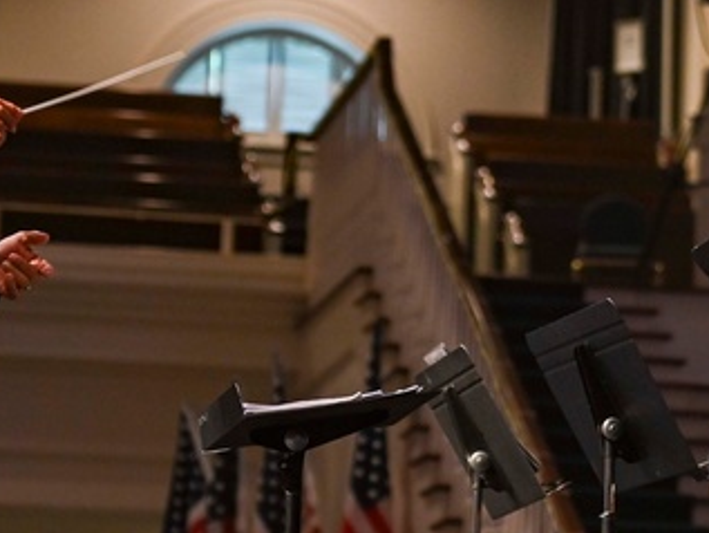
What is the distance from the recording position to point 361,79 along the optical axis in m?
13.2

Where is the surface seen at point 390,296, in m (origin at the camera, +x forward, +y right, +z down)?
(12.15, 0.16, 0.13)

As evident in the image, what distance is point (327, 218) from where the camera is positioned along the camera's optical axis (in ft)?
45.1

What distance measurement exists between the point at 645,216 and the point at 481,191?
2.10 meters

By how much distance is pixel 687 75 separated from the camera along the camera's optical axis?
1682cm

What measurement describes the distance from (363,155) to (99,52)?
6145mm

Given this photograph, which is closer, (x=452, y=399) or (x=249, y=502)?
(x=452, y=399)

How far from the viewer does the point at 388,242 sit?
1232 cm

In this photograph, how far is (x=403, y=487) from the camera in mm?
11395

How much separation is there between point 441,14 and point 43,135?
517cm

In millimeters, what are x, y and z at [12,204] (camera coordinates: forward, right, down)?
(13902, -1696, -305)

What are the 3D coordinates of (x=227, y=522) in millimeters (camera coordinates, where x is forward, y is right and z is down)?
(12114, -555, 1122)

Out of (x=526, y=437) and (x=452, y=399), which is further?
(x=526, y=437)

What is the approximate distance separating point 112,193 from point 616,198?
2.81 metres

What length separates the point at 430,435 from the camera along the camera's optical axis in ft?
37.0

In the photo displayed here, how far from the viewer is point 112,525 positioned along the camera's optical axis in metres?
14.7

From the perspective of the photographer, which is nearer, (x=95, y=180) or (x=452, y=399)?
(x=452, y=399)

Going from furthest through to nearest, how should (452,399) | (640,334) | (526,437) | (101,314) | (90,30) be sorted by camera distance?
(90,30) > (101,314) > (640,334) > (526,437) > (452,399)

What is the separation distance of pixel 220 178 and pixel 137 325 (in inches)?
47.8

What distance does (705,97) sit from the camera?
13611 mm

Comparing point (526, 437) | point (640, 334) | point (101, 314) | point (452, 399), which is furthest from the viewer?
point (101, 314)

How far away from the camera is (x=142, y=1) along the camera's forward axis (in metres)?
19.1

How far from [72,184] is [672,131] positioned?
14.6ft
